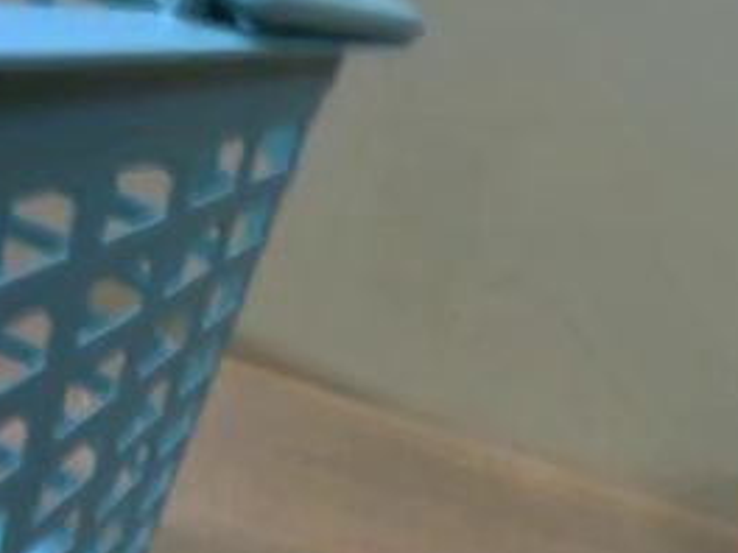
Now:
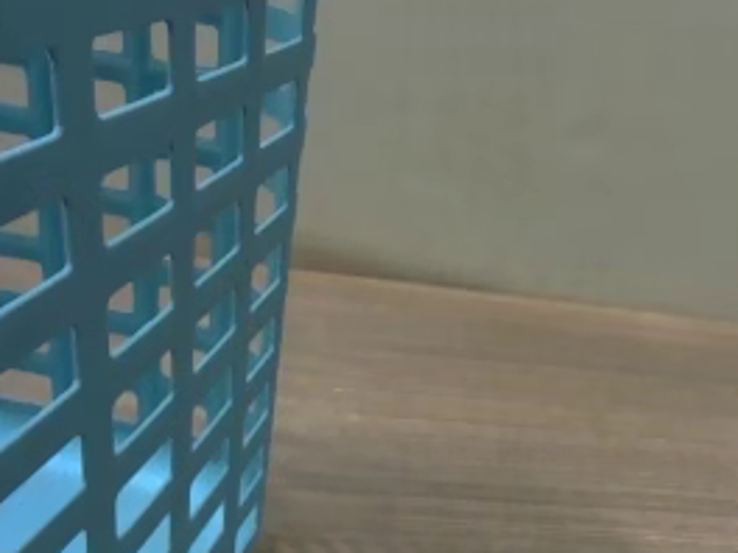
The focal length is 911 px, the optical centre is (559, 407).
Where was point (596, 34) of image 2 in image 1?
[528, 205]
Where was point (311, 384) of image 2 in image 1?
[191, 475]
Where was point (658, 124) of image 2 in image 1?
[568, 293]
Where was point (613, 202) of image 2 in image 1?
[514, 352]
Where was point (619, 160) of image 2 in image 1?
[526, 316]
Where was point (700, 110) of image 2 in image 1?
[607, 289]
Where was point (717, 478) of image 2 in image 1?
out of view
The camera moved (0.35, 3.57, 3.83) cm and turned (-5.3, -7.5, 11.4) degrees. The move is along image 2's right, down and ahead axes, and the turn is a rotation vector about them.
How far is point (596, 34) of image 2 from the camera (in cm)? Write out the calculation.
Match in image 1: (528, 205)
Lens distortion: small
Corrected for the turn = (528, 205) rotated by (5.3, 7.5, -11.4) degrees = (599, 113)
Disparity in y = 113 - 34 = 79 px
Pixels from centre = 113 - 407 = -294 px
Depth = (focal length * move down - pixels from centre * move ahead) / disparity = (911 * 3.57 - (-294) * 3.83) / 79 = (3252.27 - (-1126.02)) / 79 = 4378.29 / 79 = 55.4 cm
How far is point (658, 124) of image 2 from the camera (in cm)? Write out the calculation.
Match in image 1: (568, 293)
Lens distortion: small
Corrected for the turn = (568, 293) rotated by (5.3, 7.5, -11.4) degrees = (657, 194)
Disparity in y = 194 - 124 = 70 px
Pixels from centre = 194 - 407 = -213 px
Depth = (focal length * move down - pixels from centre * move ahead) / disparity = (911 * 3.57 - (-213) * 3.83) / 70 = (3252.27 - (-815.79)) / 70 = 4068.06 / 70 = 58.1 cm
